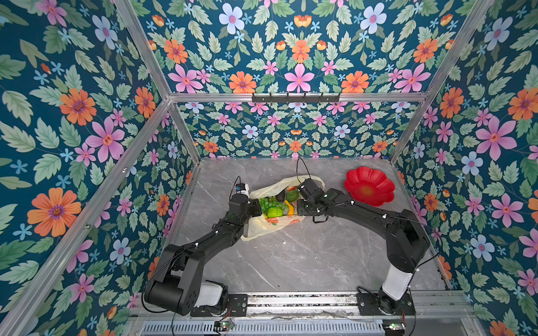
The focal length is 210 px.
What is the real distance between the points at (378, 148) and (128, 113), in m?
1.22
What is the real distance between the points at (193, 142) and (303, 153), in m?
0.64
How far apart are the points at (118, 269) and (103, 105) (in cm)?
54.4
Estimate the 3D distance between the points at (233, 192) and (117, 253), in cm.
51.4
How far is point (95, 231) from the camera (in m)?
0.62
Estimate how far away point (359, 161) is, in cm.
123.0
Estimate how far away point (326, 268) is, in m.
0.84
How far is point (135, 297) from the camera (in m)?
0.77
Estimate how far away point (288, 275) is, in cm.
82.6
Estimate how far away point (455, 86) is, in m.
0.83
